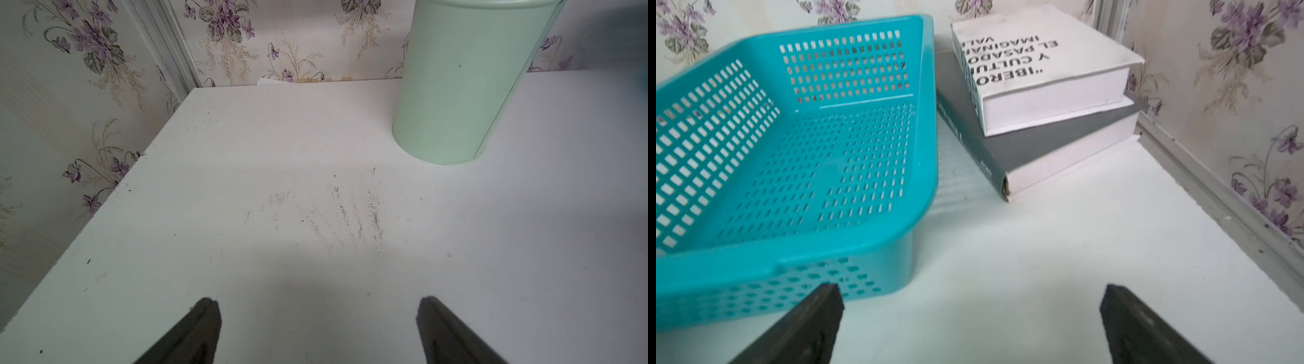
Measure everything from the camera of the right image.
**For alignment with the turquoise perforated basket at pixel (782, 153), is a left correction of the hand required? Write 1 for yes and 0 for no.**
1

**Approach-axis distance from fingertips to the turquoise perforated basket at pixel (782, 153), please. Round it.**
About 23 cm, forward only.

